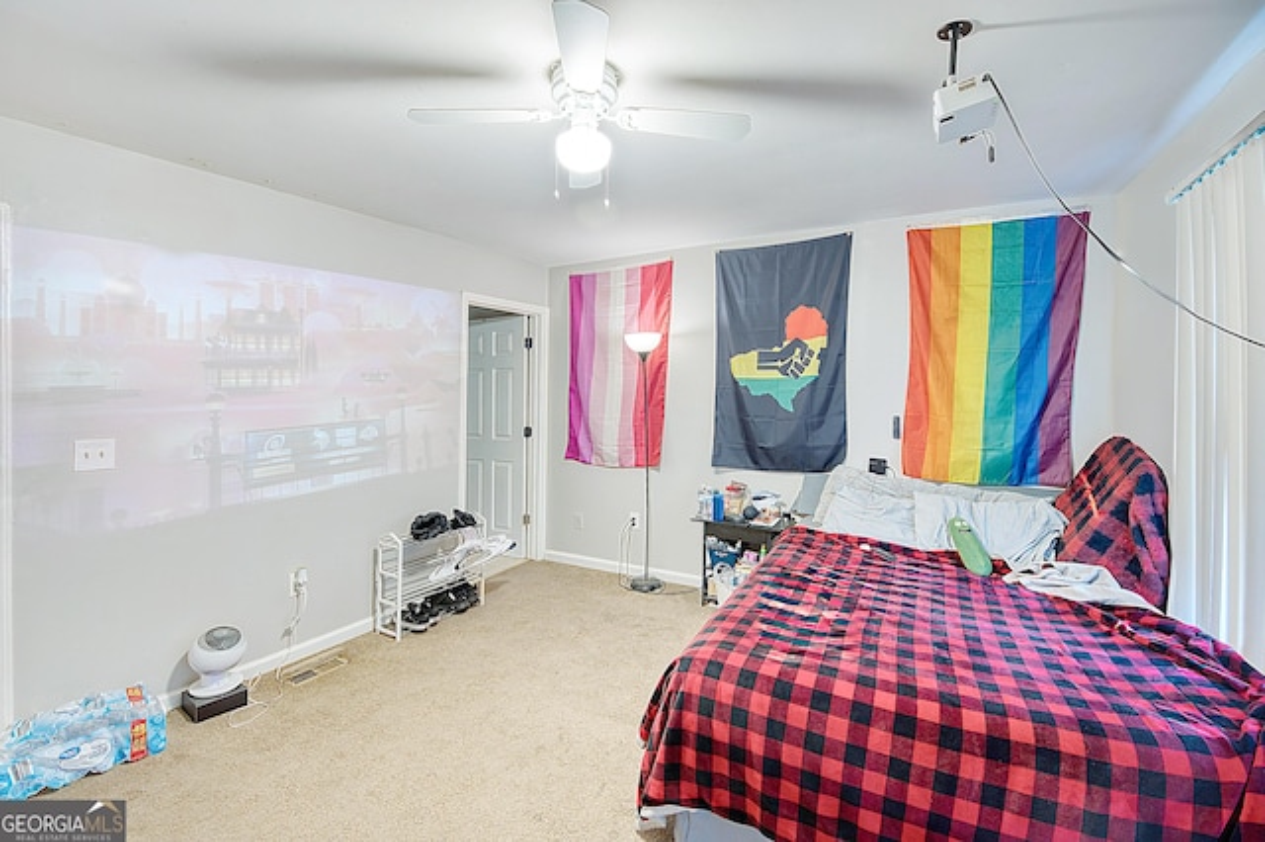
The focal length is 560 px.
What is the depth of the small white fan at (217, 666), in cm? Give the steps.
Opposite edges: (215, 625), (215, 697)
Physical span ≈ 31.1 cm
Apparent span = 697 - 625 = 72 px
Distance from the camera = focal length × physical span / apparent span = 560 × 31.1 / 72 = 241.9 cm
